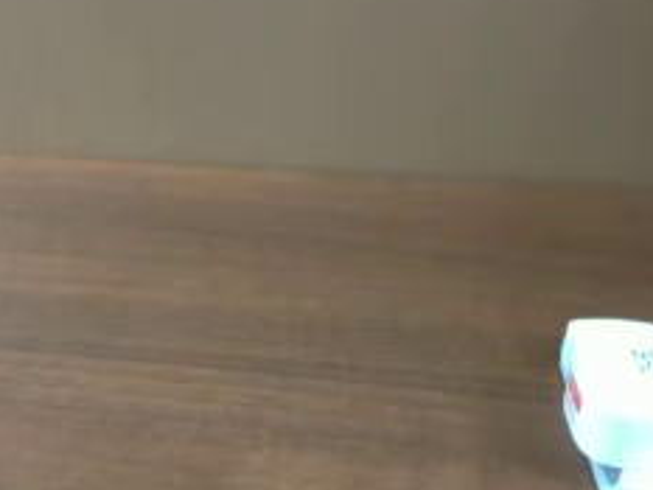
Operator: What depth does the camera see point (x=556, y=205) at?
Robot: 613 millimetres from the camera.
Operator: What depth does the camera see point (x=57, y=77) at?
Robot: 613 millimetres from the camera.
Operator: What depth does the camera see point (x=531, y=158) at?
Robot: 641 millimetres from the camera.
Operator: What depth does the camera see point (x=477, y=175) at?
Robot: 647 millimetres from the camera.
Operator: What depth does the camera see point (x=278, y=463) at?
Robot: 380 millimetres from the camera.
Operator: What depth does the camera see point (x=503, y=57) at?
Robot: 606 millimetres from the camera.
